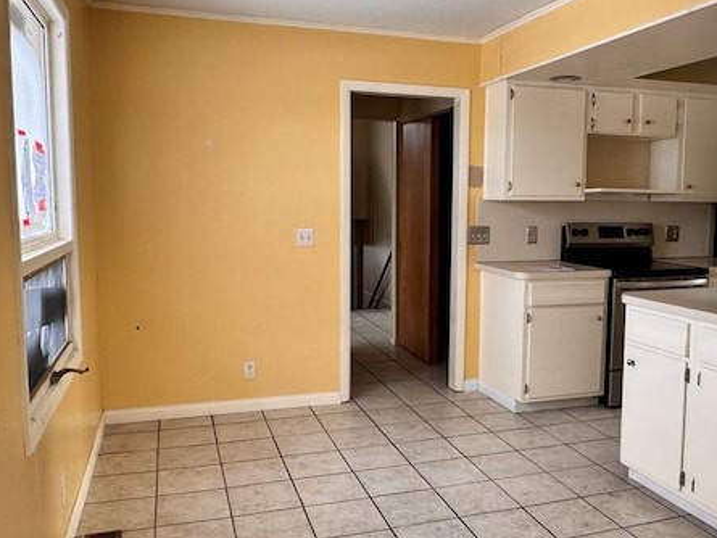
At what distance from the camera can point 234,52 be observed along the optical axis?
3883mm

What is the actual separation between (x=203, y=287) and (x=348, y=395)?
1.17 m

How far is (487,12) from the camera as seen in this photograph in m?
3.58

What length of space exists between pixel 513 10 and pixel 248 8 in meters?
1.46

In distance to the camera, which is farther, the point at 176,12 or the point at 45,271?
the point at 176,12

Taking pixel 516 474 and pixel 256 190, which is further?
pixel 256 190

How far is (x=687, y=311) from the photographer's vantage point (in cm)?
254

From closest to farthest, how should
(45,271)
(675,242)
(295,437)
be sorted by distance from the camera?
(45,271) < (295,437) < (675,242)

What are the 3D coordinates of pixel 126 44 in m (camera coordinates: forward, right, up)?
(3.73, -1.28, 1.25)

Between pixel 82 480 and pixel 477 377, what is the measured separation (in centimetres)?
258

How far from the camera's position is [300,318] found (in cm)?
415

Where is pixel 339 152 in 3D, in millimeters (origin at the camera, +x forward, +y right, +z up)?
(4093, -116, 727)

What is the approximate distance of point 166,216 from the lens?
3879mm

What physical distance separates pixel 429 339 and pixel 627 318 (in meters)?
2.47

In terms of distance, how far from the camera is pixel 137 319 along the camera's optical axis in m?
3.90

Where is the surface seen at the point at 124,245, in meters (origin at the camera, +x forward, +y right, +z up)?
(3.84, -1.32, 0.13)

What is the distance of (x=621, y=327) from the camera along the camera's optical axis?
13.4 feet

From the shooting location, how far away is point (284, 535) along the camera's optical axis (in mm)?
2606

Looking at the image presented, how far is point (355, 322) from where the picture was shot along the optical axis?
7090 millimetres

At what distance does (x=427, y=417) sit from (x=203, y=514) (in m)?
1.61

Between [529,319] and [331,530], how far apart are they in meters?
1.89

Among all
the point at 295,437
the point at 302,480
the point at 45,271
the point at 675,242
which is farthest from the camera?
the point at 675,242

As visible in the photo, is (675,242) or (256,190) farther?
(675,242)
